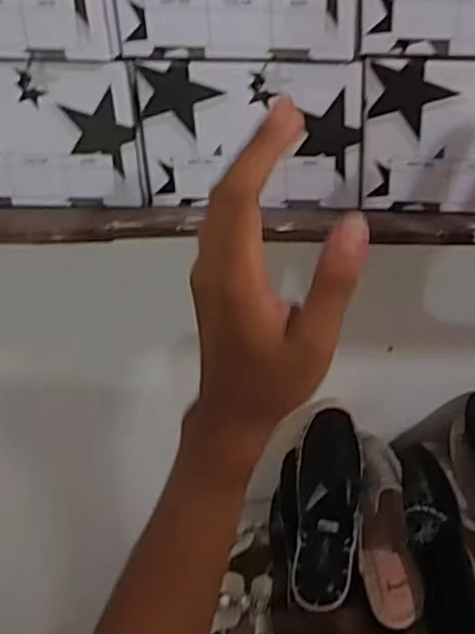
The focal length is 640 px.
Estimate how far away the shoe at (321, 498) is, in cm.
79.7
